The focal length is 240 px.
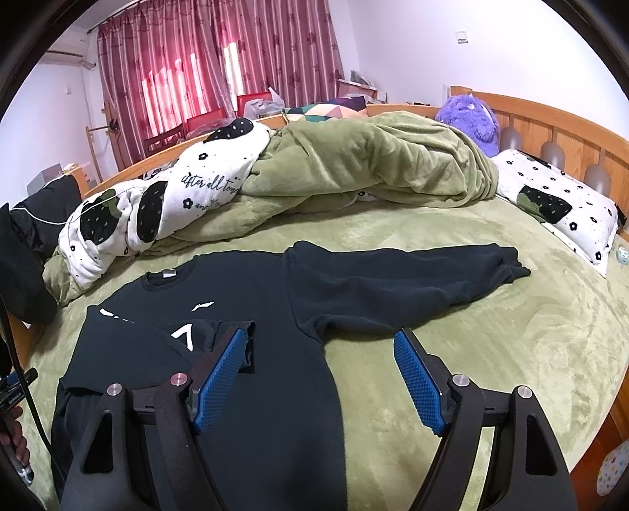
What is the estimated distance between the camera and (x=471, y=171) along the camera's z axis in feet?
1.904

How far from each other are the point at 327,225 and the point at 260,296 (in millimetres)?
267

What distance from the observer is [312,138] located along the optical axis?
0.512 metres

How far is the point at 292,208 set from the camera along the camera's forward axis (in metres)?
0.629

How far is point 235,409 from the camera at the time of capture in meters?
0.245

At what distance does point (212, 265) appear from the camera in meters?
0.489

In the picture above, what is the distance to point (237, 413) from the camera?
0.241 m

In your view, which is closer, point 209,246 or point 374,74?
point 209,246

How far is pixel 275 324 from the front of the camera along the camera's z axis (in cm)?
34.6

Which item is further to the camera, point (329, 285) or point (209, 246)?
point (209, 246)

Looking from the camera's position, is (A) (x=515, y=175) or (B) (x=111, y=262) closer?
(B) (x=111, y=262)

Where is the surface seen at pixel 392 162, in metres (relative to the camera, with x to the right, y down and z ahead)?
(0.169, -0.248, 0.512)

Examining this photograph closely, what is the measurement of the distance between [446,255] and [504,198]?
1.602 feet

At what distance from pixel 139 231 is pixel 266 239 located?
0.368 metres

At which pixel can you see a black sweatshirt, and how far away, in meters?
(252,283), 0.429 meters

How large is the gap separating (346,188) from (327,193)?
2.73 inches

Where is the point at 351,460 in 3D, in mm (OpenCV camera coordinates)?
(33, 202, 194)

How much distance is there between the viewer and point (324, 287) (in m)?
0.387
